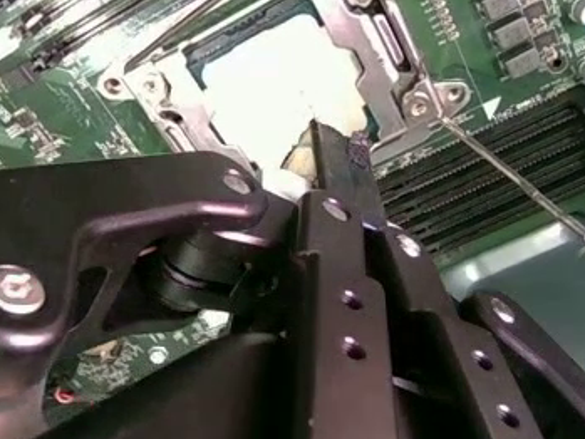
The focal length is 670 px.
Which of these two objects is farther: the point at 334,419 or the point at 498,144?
the point at 498,144

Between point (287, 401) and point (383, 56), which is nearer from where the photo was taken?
point (287, 401)

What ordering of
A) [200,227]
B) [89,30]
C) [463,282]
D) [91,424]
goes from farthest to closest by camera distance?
[463,282]
[89,30]
[200,227]
[91,424]

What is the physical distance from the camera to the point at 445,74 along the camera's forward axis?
0.687 feet

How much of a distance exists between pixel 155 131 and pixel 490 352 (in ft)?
0.490

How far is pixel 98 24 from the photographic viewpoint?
0.196 meters

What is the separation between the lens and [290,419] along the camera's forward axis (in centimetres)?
7.0

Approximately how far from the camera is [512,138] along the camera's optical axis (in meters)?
0.218

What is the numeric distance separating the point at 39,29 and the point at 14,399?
0.150 m

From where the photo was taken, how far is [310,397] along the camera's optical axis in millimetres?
72

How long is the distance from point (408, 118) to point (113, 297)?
0.135 metres

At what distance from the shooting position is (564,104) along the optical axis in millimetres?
210

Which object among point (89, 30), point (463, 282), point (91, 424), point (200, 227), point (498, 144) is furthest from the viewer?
point (463, 282)

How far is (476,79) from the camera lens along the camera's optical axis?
21.1 centimetres

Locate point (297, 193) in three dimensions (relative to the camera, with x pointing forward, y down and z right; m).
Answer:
(0.132, -0.005, 0.001)

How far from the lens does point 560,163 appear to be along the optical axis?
0.223m

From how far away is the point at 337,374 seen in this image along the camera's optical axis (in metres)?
0.077

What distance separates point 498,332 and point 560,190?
135mm

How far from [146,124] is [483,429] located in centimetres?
16.3

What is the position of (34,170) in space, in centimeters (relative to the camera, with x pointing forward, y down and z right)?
(8.9, -0.7, -3.5)

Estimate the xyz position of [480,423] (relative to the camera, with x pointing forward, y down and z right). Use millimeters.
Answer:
(81, 25, 23)

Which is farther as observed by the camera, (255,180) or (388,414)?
(255,180)
